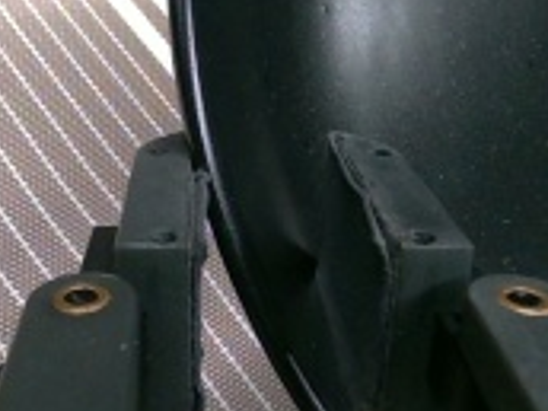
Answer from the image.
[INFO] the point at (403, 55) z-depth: 14.8 cm
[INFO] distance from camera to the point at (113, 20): 30.2 cm
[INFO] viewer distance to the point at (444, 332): 7.9 cm
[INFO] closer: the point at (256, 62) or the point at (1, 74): the point at (256, 62)
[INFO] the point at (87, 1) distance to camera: 30.1 cm
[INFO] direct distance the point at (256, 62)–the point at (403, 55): 4.5 cm
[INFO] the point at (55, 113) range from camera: 26.0 cm
